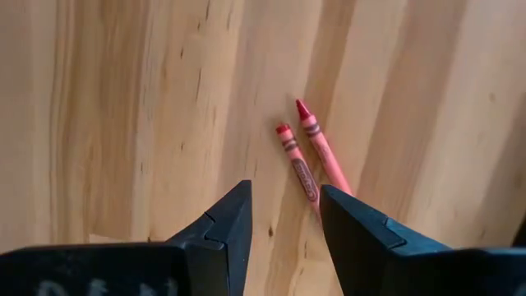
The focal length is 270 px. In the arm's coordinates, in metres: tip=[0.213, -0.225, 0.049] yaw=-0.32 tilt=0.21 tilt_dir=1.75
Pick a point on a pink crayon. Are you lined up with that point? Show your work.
Pink crayon: at (309, 122)
Where the gripper would land: (295, 162)
Error right in the image ≈ 0.008 m
Error up in the image ≈ 0.025 m
Image right, in the arm's axes = (cos(yaw), sin(yaw)) = (cos(-0.32), sin(-0.32)) = (0.949, -0.315)
Image up, in the arm's axes = (-sin(yaw), cos(yaw)) = (0.315, 0.949)
Move = error right × image right + error up × image up = 0.008 × (0.949, -0.315) + 0.025 × (0.315, 0.949) = (0.015, 0.021) m
Target = tip + move = (0.213, -0.225) + (0.015, 0.021) = (0.228, -0.204) m
Length of the move = √(0.015² + 0.021²) = 0.026 m
Lined up (within 0.02 m)? 0.026 ≥ 0.02, so no
